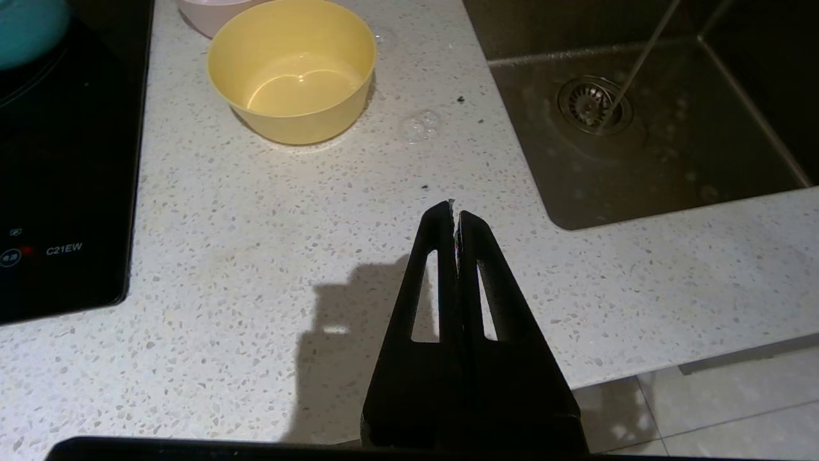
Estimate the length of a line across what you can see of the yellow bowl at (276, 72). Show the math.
True size ≈ 12.0 cm
Endpoints: (208, 72), (372, 72)
Size in pixels = 372 − 208 = 164 px
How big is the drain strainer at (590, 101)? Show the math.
True size ≈ 11.4 cm
Endpoints: (570, 81), (620, 131)
Size in pixels = √((620 − 570)² + (131 − 81)²) = 71 px
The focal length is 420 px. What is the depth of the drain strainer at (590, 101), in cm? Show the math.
Distance from the camera = focal length × true size ÷ size in pixels = 420 × 11.4 ÷ 71 = 67.4 cm
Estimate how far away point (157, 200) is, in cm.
29.8
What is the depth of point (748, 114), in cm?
64.2
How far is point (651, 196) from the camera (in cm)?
57.5
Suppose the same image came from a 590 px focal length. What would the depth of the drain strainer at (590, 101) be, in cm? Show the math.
Distance from the camera = focal length × true size ÷ size in pixels = 590 × 11.4 ÷ 71 = 94.7 cm
